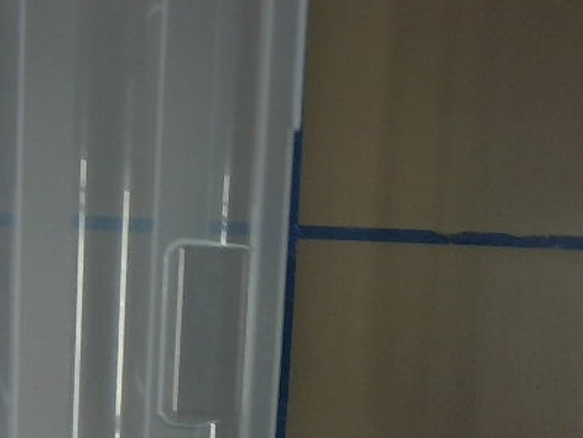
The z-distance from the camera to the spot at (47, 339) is 49.6 cm.
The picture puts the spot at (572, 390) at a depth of 50.7 cm.
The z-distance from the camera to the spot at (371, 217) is 49.0 cm.
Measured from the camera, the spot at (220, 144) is 48.2 cm away.
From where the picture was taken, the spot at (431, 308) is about 49.8 cm away.
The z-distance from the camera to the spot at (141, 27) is 47.2 cm.
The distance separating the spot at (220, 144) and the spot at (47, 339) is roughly 19.0 cm.
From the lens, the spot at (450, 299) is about 49.8 cm away.
